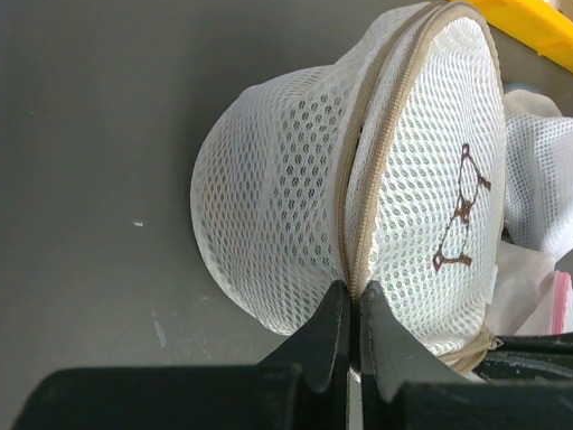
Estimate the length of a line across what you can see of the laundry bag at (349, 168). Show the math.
Actual span ≈ 15.6 cm
Endpoints: (199, 152), (503, 185)
Span in the image = sqrt((503 - 199)^2 + (185 - 152)^2) = 306 px
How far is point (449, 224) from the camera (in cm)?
18.3
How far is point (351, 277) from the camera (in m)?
0.137
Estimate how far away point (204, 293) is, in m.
0.248
